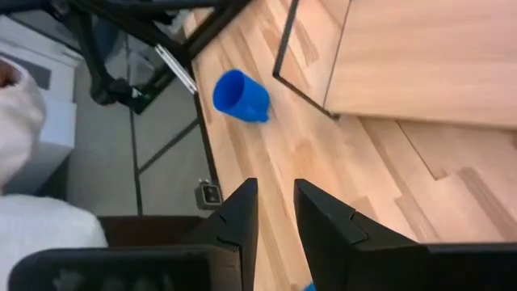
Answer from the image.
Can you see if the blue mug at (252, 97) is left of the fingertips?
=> yes
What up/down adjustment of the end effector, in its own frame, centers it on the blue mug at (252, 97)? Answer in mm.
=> down 34
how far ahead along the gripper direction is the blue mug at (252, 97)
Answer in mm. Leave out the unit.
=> 390
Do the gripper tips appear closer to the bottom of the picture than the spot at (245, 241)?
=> no
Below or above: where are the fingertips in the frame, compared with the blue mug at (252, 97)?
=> below
